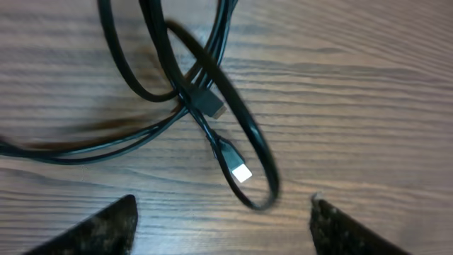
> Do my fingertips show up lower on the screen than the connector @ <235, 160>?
Yes.
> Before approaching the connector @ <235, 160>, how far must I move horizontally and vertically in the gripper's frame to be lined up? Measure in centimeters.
Right by 0.7 cm and down by 3.3 cm.
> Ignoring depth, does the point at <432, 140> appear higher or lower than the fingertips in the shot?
Higher.
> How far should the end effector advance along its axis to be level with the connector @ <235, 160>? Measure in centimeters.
About 8.5 cm.
